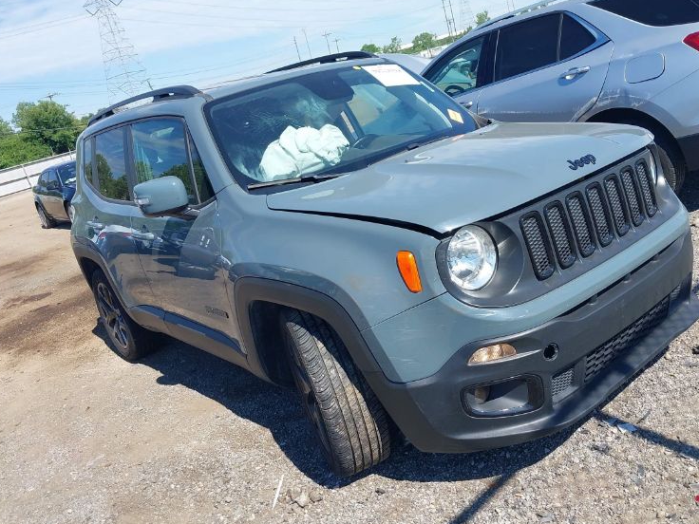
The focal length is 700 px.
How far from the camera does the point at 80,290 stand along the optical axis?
882 centimetres

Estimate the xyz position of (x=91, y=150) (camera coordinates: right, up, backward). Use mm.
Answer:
(-1974, 855, -5364)

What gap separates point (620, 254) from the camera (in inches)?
114

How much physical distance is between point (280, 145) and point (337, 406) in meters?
1.44

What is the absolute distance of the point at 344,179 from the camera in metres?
3.23

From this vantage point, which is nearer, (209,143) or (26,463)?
(209,143)

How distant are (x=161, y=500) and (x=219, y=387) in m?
1.24

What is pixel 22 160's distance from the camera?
61645 mm

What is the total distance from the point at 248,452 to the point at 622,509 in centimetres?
195

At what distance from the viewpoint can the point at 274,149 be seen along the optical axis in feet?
12.0

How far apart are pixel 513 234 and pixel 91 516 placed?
256 centimetres

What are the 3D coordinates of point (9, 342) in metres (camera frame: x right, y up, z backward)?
(-3.53, -0.83, -7.32)

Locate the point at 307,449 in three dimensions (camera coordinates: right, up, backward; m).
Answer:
(-0.22, -0.97, -3.64)

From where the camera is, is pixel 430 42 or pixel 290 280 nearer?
pixel 290 280

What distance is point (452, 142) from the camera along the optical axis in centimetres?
357

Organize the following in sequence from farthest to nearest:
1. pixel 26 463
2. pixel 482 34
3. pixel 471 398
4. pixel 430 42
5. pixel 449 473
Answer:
1. pixel 430 42
2. pixel 482 34
3. pixel 26 463
4. pixel 449 473
5. pixel 471 398

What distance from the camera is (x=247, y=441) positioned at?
3900 mm

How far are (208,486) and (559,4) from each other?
4841 millimetres

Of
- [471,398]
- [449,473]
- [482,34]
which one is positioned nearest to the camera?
[471,398]

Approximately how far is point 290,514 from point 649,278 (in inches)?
73.8

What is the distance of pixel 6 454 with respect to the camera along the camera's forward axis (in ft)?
15.3

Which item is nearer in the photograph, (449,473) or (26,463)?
(449,473)

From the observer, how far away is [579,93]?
552 cm
